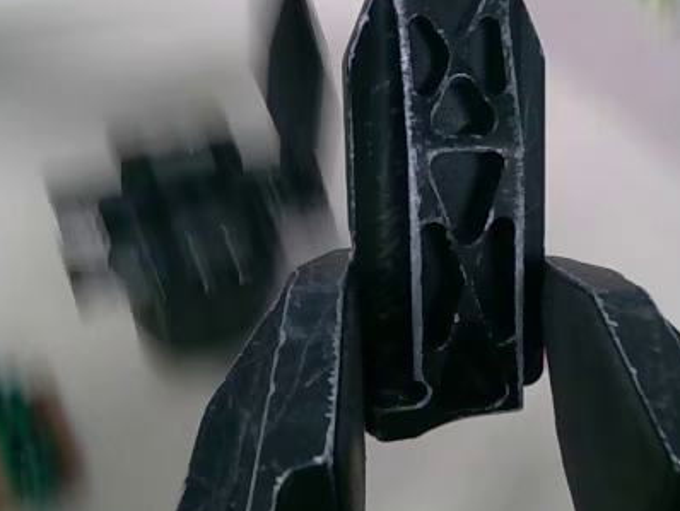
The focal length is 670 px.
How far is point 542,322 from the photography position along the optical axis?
0.09 m

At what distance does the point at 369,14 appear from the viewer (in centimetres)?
8.4

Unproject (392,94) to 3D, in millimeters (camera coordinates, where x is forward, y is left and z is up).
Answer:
(83, -7, 20)

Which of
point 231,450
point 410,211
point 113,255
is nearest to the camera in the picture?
point 231,450

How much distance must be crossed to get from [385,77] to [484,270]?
1.07 inches

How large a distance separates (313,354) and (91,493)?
0.510ft

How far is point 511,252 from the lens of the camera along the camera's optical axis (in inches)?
3.34

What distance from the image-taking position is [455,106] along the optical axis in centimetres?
8.3

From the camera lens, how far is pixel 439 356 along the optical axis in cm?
8.6

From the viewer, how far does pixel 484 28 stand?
3.30 inches

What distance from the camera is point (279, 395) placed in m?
0.07

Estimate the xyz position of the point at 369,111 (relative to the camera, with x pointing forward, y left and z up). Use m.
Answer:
(0.084, -0.004, 0.018)

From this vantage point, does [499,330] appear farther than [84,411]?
No

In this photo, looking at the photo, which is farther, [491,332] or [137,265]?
[137,265]

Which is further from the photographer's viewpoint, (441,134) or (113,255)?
(113,255)

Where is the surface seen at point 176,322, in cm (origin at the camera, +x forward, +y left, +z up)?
(21.1, 4.9, -2.0)

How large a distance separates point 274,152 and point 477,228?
13.2 centimetres

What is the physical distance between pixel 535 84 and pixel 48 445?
17.8 centimetres

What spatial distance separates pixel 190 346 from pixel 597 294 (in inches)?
6.69

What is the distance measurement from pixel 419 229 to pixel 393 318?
0.038 feet

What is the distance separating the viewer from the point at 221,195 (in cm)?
20.0

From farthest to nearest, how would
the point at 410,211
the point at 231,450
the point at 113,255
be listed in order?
1. the point at 113,255
2. the point at 410,211
3. the point at 231,450

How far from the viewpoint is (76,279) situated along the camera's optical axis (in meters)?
0.20
